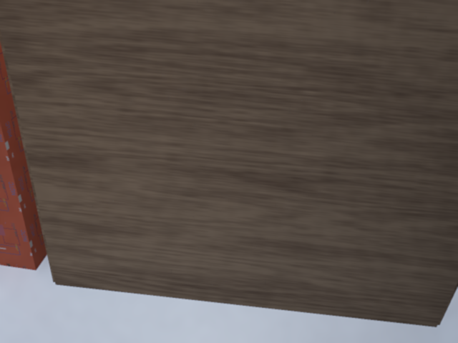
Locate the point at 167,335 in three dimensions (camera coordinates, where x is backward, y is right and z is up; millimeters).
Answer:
(-475, -66, -174)

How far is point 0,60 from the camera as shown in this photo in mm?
422

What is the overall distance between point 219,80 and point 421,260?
27.6cm

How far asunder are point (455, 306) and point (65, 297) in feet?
1.495

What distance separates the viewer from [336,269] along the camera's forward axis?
18.58 inches

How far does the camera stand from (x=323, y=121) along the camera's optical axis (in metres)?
0.383

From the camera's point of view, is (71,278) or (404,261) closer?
(404,261)

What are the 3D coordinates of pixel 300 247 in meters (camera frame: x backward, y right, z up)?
(-0.460, 0.073, -0.078)

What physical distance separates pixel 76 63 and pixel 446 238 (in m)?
0.379

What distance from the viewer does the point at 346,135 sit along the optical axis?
15.26 inches

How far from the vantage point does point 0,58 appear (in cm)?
42.2

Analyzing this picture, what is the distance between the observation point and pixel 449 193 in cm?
40.9

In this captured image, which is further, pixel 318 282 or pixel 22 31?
pixel 318 282

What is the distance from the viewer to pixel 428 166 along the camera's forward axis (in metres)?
0.397

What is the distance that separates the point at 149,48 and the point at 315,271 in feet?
0.927

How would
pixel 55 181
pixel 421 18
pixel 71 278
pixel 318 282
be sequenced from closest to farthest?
pixel 421 18
pixel 55 181
pixel 318 282
pixel 71 278

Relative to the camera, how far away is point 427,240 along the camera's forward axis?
44.0cm

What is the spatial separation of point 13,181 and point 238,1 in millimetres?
303

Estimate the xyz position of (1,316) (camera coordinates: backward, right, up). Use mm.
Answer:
(-483, -246, -157)

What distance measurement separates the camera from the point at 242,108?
1.256 feet

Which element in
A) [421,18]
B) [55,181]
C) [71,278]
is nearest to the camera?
[421,18]

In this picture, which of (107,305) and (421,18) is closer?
(421,18)

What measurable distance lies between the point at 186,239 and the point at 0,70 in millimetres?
243
